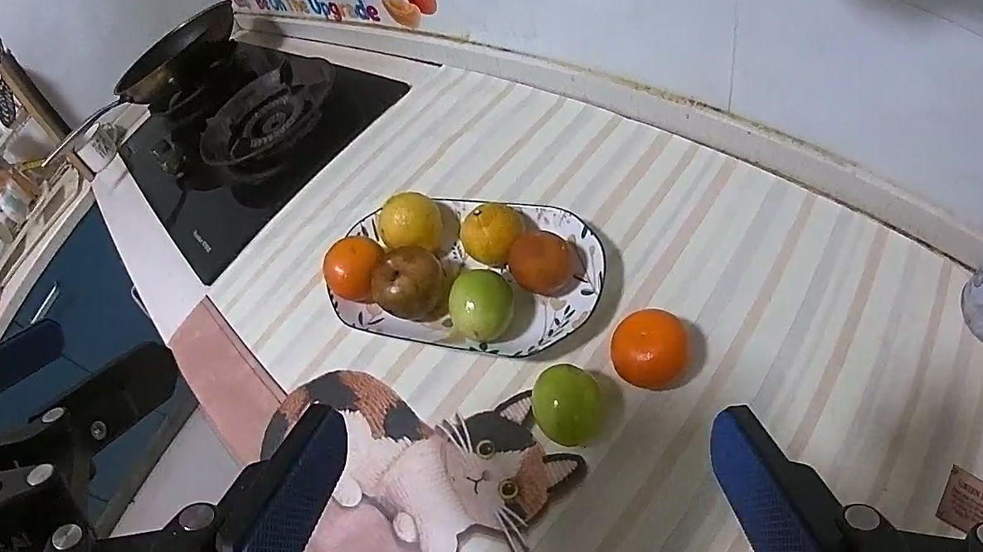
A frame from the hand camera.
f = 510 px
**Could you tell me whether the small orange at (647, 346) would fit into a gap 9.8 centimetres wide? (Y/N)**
Y.

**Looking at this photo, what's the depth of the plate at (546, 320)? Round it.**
45 centimetres.

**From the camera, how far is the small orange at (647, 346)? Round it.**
37 centimetres.

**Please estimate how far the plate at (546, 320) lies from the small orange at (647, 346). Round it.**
10 centimetres.

